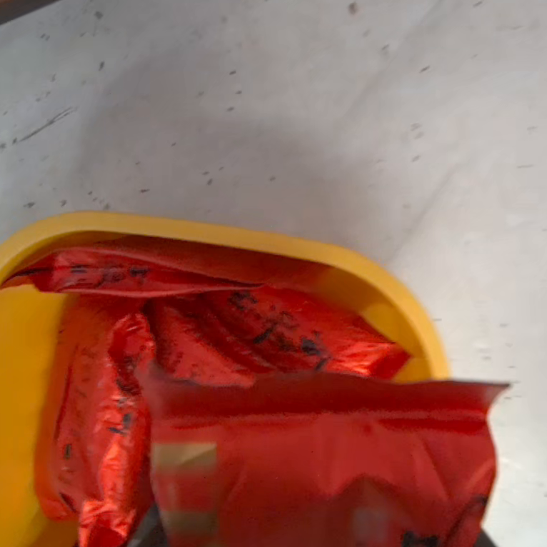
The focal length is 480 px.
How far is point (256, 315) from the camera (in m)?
0.190
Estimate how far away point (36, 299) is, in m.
0.176
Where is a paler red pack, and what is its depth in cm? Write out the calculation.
Position in the image: (320, 478)
Edges: (167, 536), (476, 536)
Size in the image = 476 − 167 = 309 px
Physical size ≈ 4.7 cm
Distance from the camera = focal length × physical size / size in the image = 480 × 4.7 / 309 = 7.3 cm
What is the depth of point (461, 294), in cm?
21.2
